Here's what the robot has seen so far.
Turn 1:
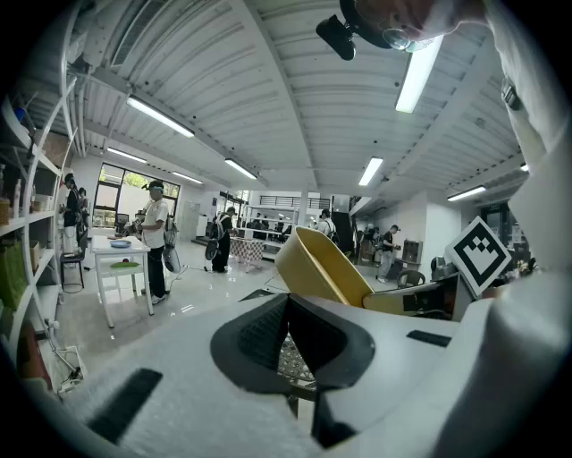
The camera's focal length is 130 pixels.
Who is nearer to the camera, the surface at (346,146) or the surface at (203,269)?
the surface at (346,146)

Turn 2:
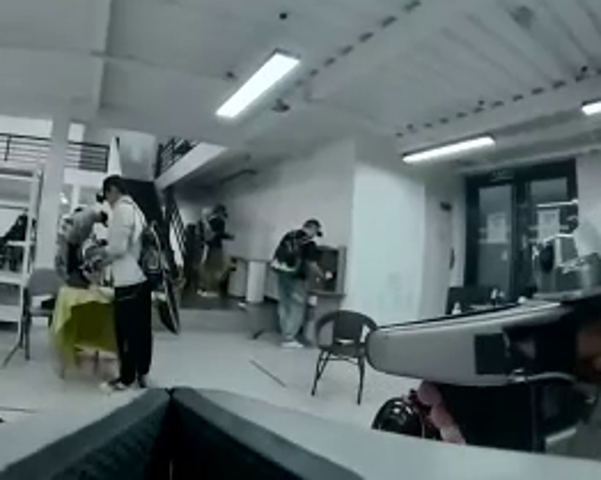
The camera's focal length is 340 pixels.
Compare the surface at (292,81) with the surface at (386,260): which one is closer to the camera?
the surface at (292,81)

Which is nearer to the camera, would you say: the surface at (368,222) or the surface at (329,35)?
the surface at (329,35)

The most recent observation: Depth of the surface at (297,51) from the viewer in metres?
2.88 metres

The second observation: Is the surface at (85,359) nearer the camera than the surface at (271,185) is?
yep

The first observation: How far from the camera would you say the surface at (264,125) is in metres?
1.98 metres

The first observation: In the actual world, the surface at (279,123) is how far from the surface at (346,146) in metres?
1.32 metres

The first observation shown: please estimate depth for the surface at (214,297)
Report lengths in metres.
1.79 metres

